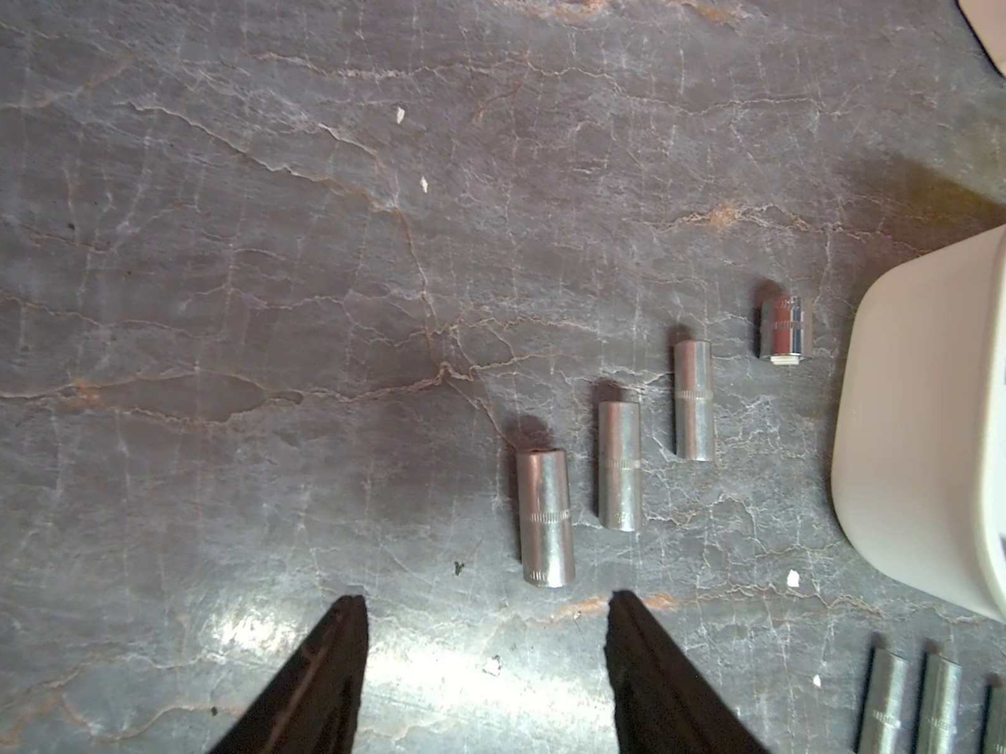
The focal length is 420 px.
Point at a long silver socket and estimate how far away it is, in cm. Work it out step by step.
Location: (546, 527)
Edges: (519, 520), (570, 517)
Size in pixels = sqrt((570 - 519)**2 + (520 - 517)**2) = 51 px
Physical size ~ 1.9 cm
Depth = focal length * physical size / size in pixels = 420 * 1.9 / 51 = 15.6 cm
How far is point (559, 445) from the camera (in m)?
0.18
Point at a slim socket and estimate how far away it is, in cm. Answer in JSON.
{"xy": [693, 352], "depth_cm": 18.1}
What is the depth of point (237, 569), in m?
0.15
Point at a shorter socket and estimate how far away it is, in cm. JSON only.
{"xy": [886, 684], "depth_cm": 19.1}
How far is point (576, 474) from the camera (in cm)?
17.9
